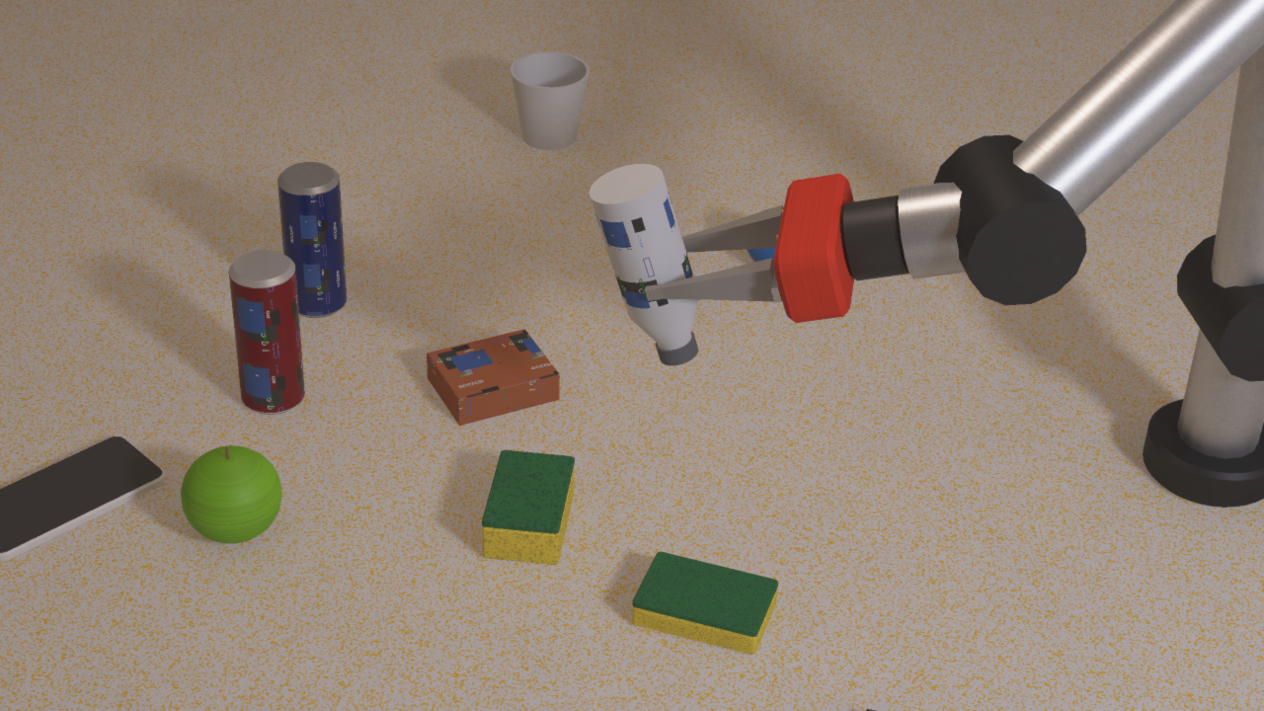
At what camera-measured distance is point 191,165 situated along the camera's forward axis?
2056 mm

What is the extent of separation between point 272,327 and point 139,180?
0.432 metres

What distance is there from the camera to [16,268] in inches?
74.67

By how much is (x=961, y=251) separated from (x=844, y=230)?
0.275ft

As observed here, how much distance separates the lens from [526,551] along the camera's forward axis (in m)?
1.576

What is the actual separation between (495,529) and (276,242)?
1.645ft

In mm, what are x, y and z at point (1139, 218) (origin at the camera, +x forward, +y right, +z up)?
(2026, 496, 134)

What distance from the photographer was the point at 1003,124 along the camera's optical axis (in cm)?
217.3

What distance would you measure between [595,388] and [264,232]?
39.6 centimetres

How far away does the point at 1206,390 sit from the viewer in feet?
5.365

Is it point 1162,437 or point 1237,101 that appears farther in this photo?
point 1162,437

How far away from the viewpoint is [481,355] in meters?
1.758

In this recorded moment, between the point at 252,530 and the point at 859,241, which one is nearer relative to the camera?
the point at 859,241

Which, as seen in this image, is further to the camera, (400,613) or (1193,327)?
(1193,327)

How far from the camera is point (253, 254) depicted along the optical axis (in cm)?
168.1

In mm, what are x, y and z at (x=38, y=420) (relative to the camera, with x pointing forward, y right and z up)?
(1712, -491, -53)

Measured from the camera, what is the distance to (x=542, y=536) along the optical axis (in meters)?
1.566
